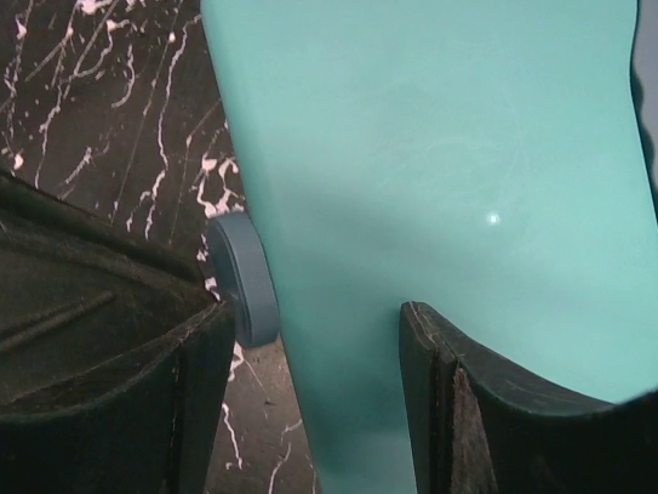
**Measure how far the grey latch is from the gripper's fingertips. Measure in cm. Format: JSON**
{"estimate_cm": 3}

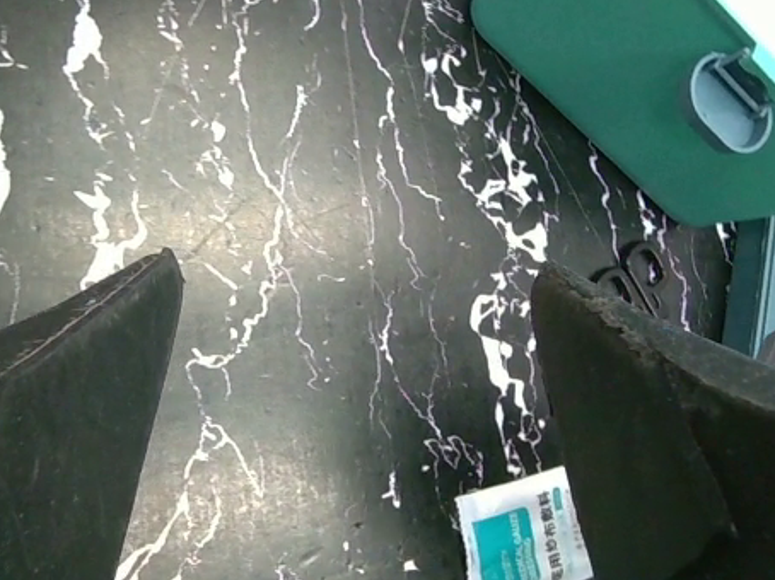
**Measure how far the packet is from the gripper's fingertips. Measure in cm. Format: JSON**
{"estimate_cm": 25}

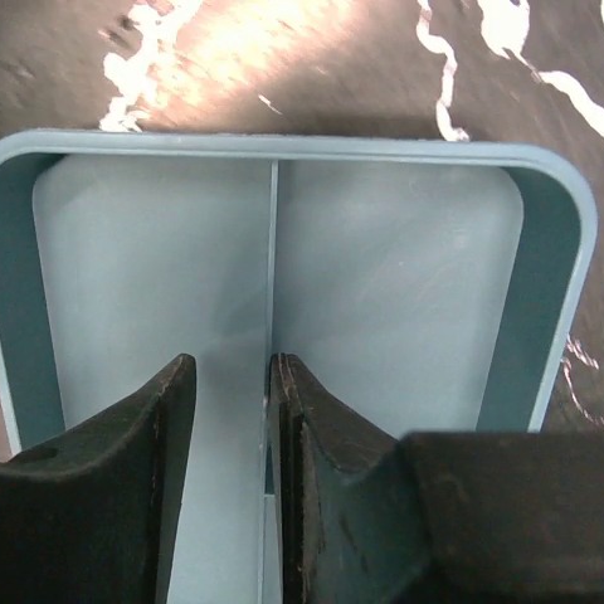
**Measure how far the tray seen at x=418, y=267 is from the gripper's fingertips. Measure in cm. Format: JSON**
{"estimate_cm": 6}

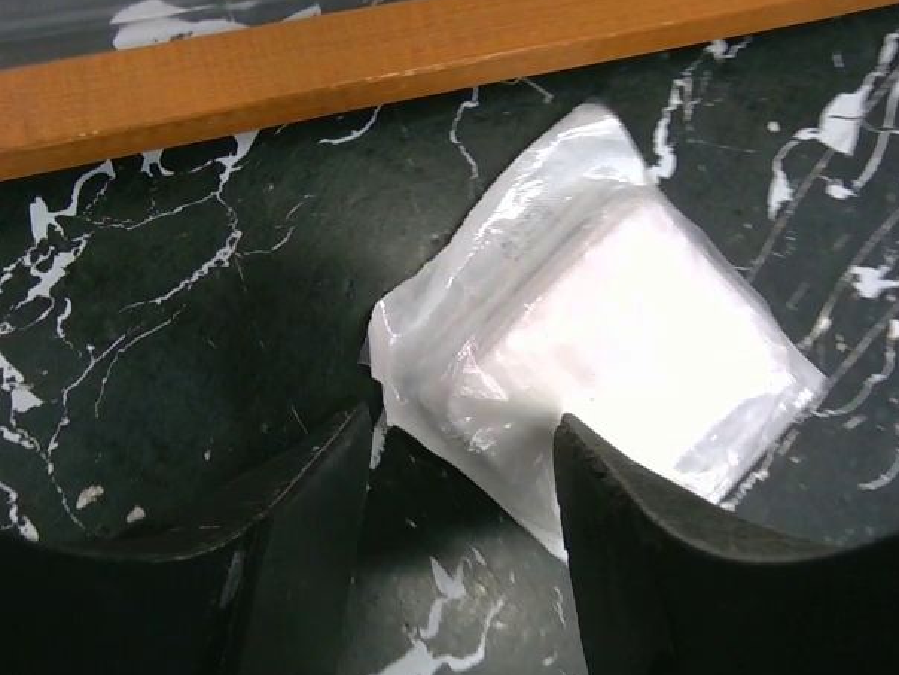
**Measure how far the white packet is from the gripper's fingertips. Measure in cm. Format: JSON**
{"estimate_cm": 5}

